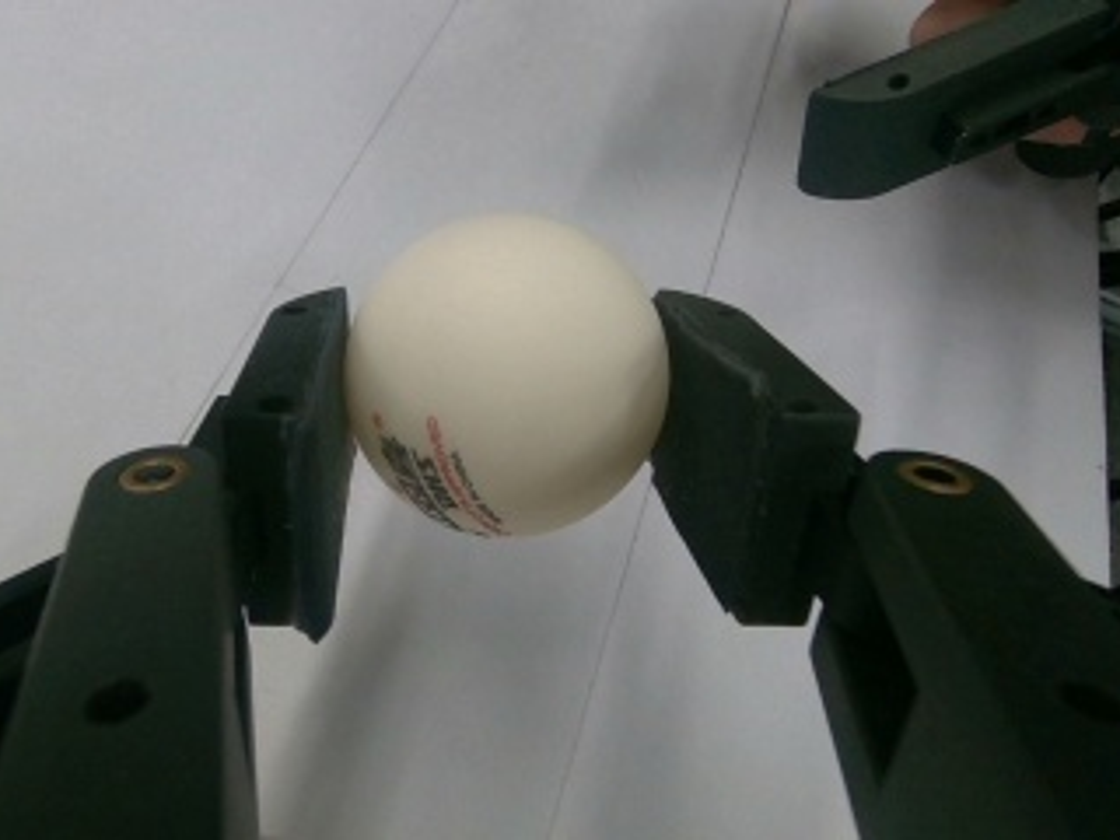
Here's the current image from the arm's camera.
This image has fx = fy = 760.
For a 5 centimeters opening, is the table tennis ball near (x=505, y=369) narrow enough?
yes

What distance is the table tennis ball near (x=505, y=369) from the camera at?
7.2 centimeters

